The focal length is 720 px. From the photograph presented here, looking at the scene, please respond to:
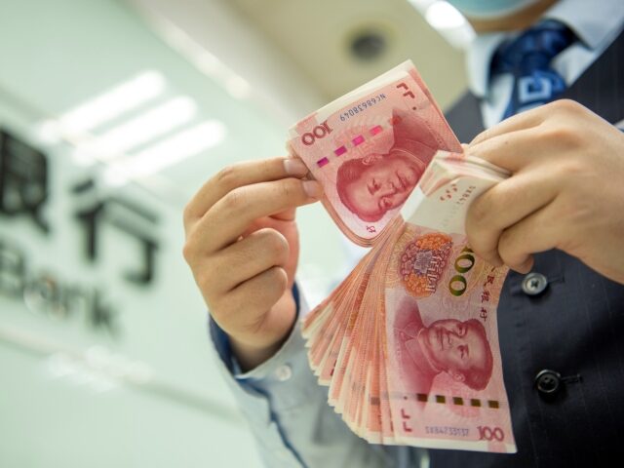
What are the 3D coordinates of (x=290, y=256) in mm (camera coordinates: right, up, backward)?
(-33, -34, -1078)

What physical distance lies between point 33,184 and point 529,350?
5.35 feet

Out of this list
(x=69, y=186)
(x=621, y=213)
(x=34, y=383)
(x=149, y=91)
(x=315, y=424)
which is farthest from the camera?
(x=149, y=91)

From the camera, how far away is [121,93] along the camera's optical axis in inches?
102

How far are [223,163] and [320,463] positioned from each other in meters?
1.96

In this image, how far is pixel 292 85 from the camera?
3.73 meters

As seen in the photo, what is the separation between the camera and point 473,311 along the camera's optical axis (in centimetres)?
89

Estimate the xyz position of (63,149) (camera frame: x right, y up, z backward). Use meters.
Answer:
(-0.80, 0.27, -2.32)

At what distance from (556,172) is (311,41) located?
3.03 m

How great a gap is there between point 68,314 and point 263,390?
45.8 inches

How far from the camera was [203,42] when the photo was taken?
10.2 feet

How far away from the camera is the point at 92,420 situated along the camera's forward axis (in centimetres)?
205

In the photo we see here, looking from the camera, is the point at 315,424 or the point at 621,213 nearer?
the point at 621,213

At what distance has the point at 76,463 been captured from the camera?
6.41 ft

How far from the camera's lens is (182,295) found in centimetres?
258

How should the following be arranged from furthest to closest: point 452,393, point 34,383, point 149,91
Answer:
point 149,91
point 34,383
point 452,393

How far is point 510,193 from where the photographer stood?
28.5 inches

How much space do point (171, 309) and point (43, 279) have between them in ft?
1.75

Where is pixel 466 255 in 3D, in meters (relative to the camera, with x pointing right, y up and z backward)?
(0.18, -0.03, -0.85)

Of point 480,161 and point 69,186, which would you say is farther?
point 69,186

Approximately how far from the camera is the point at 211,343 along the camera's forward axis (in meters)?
1.11

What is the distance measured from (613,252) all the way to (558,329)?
1.03 feet
